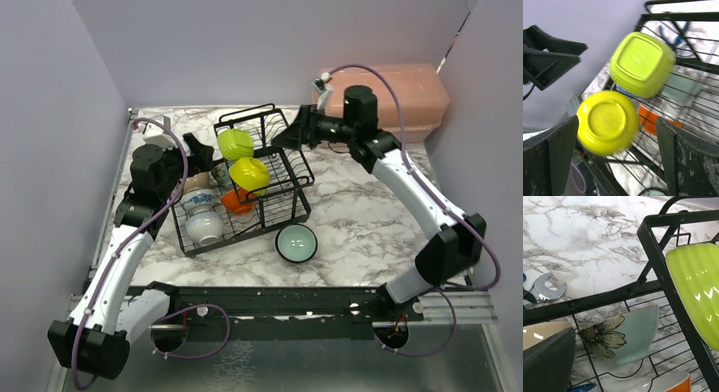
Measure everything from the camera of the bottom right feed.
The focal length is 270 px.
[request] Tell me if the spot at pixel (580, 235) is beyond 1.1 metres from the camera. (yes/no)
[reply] no
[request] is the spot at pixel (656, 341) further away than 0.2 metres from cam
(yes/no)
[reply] yes
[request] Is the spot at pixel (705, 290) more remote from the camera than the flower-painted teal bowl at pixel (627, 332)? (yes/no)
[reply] no
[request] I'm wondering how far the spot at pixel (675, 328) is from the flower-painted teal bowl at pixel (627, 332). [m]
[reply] about 0.182 metres
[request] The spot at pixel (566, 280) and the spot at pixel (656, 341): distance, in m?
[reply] about 0.188 metres
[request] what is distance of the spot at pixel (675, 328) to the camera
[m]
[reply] about 0.494 metres
